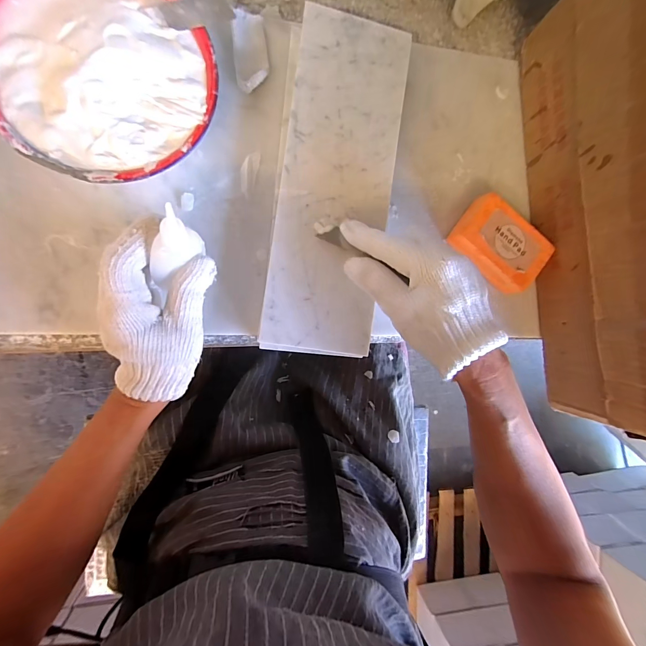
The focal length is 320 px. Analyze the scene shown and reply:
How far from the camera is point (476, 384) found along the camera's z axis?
0.767ft

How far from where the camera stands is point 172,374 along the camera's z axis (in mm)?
251

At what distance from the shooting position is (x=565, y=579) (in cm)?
24.7

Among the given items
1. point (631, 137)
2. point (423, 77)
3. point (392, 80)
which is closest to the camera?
point (631, 137)

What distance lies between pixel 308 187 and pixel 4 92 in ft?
0.76

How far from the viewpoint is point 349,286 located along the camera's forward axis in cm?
29.5

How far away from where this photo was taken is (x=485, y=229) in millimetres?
320

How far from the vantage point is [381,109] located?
0.974 feet

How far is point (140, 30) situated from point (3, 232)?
0.20 meters

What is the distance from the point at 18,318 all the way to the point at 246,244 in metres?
0.20

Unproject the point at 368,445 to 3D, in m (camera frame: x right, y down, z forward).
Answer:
(0.054, 0.145, 0.379)

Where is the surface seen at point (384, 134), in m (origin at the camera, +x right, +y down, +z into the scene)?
(0.057, -0.175, 0.298)

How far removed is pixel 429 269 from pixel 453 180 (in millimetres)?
171

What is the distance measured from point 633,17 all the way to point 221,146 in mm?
339

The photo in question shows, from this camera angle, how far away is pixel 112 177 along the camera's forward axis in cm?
23.7

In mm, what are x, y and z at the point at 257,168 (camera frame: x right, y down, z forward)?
(-63, -148, 304)

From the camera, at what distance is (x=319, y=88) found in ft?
0.93

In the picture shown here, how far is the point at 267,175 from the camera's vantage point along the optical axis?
0.30 metres

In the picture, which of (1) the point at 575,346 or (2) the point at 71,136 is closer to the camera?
(2) the point at 71,136

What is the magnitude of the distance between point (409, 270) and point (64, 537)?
1.046ft

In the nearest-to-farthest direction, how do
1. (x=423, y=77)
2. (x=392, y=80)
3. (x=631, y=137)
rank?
(x=631, y=137), (x=392, y=80), (x=423, y=77)

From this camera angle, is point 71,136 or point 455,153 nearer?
point 71,136

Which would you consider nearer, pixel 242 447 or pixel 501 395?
pixel 501 395
